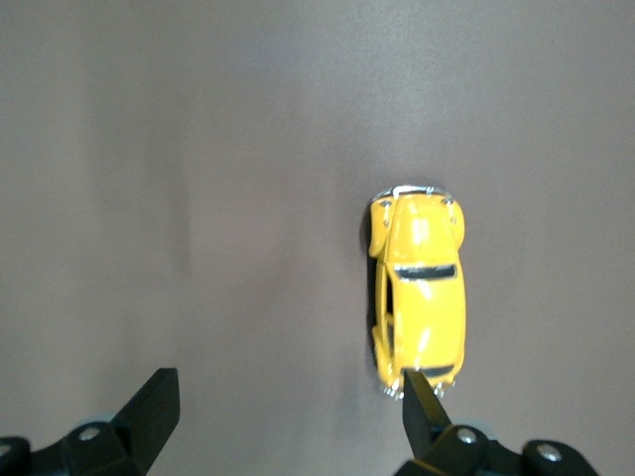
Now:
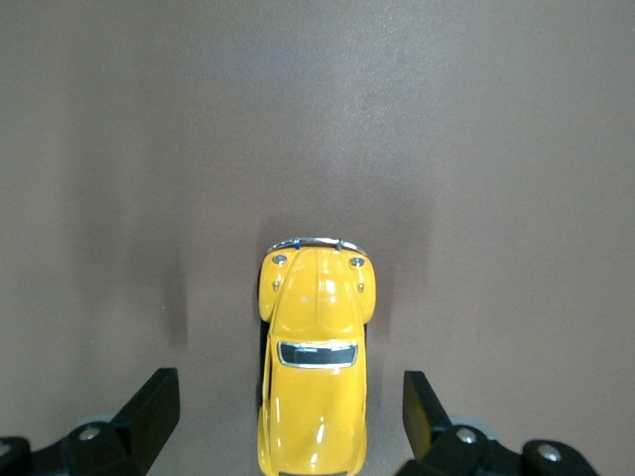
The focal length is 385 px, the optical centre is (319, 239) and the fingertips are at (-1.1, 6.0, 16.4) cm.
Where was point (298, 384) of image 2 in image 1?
[415, 295]
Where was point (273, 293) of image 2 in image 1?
[384, 230]
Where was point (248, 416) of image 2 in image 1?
[362, 339]
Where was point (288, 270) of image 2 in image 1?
[394, 211]
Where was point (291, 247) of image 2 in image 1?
[391, 195]
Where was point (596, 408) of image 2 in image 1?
out of view
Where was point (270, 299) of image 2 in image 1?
[381, 236]
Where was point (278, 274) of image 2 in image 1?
[386, 215]
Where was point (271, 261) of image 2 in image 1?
[378, 206]
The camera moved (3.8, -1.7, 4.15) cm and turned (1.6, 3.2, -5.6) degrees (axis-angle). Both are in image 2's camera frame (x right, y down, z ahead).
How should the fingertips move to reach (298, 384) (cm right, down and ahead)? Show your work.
In image 1: (415, 295)
Lens distortion: small
With the camera's turn undone = (415, 295) rotated by (-1.6, -3.2, 5.6) degrees = (387, 313)
Disparity in x = 387 - 298 = 89 px
Pixels from centre = 387 - 319 = 68 px
Depth = (focal length * move right - pixels from centre * move ahead) / disparity = (385 * 3.8 - 68 * 4.15) / 89 = (1463 - 282.2) / 89 = 1180.8 / 89 = 13.3 cm
Right of the camera = (x - centre x) * depth / focal length = (298 - 319) * 13.3 / 385 = -0.7 cm
Down from the camera = (y - centre y) * depth / focal length = (384 - 239) * 13.3 / 385 = 5.0 cm
From the fingertips = (right, down, depth) - fingertips = (-0.7, 5.0, 13.3) - (-1.1, 6.0, 16.4) = (0.4, -1.0, -3.1) cm
Between the fingers? maybe
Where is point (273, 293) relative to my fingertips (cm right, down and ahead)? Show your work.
In image 1: (384, 230)
Lens distortion: small
With the camera's turn undone = (384, 230) rotated by (-1.6, -3.2, 5.6) degrees = (362, 246)
Disparity in x = 362 - 273 = 89 px
Pixels from centre = 362 - 319 = 43 px
Depth = (focal length * move right - pixels from centre * move ahead) / disparity = (385 * 3.8 - 43 * 4.15) / 89 = (1463 - 178.45) / 89 = 1284.55 / 89 = 14.4 cm
Right of the camera = (x - centre x) * depth / focal length = (273 - 319) * 14.4 / 385 = -1.7 cm
Down from the camera = (y - centre y) * depth / focal length = (293 - 239) * 14.4 / 385 = 2.0 cm
From the fingertips = (right, down, depth) - fingertips = (-1.7, 2.0, 14.4) - (-1.1, 6.0, 16.4) = (-0.6, -4.0, -2.0) cm
Between the fingers? no
